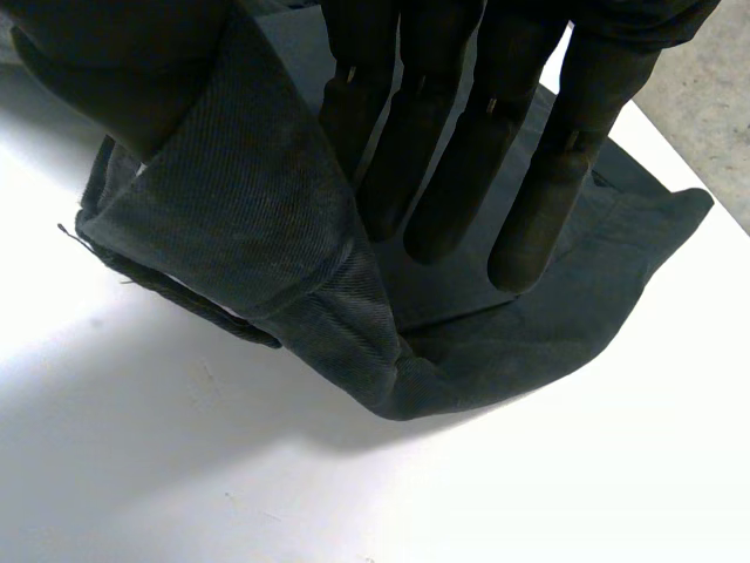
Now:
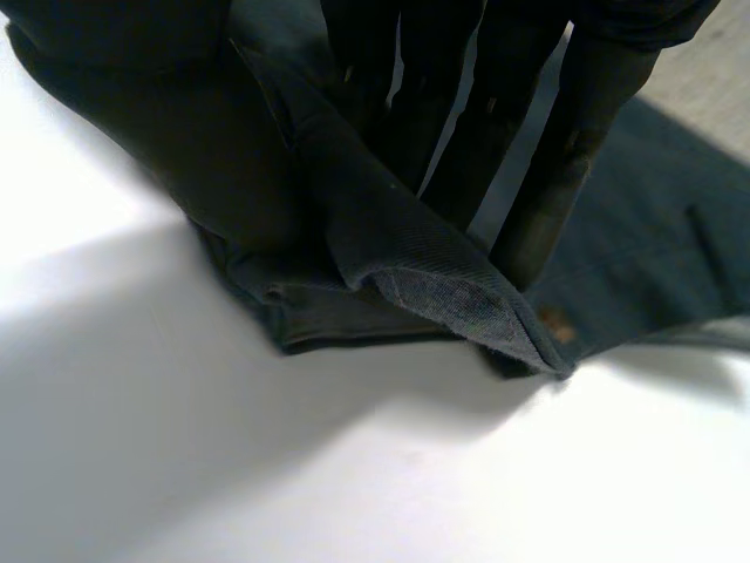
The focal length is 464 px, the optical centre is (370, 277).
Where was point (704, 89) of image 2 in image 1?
out of view
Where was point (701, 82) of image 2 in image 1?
out of view
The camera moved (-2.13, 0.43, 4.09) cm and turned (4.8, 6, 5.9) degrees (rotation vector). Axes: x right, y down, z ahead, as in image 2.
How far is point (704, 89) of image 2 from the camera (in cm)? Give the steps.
Same point in image 1: out of view, so can't triangulate
Depth by eye ≈ 57.1 cm
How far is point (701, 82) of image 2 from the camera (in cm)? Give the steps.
Same point in image 1: out of view, so can't triangulate
Depth by eye ≈ 57.1 cm
